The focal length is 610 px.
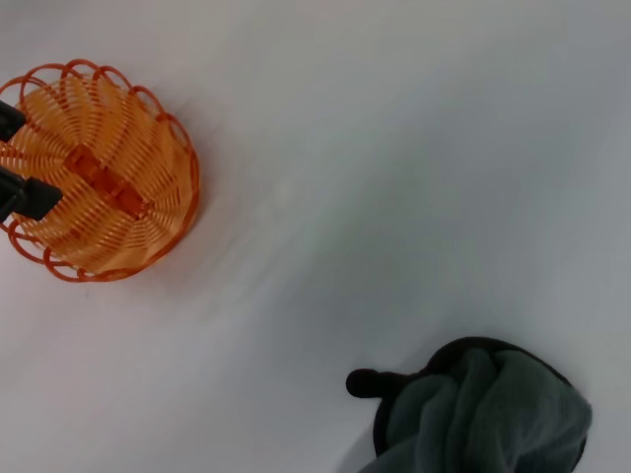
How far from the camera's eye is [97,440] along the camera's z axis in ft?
0.920

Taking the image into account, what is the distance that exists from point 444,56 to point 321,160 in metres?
0.073

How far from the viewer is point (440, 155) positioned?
0.901 ft

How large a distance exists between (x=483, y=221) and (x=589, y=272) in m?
0.048

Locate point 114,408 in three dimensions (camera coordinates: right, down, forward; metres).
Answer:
(-0.084, 0.082, 0.282)

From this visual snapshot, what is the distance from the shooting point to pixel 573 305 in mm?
259

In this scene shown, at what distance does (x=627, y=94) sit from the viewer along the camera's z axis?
26.6 cm

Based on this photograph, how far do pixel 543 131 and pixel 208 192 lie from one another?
15.5 centimetres

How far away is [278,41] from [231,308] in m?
0.133

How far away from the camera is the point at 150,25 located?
1.079 feet

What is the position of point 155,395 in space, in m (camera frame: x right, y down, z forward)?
(-0.066, 0.075, 0.281)

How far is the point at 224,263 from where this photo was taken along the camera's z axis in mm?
286

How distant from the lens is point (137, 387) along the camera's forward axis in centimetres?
28.1

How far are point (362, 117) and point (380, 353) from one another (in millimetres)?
106

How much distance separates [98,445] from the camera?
0.279 m

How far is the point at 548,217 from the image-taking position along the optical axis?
267 mm

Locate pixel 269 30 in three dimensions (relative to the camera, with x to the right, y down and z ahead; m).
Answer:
(-0.015, -0.100, 0.307)
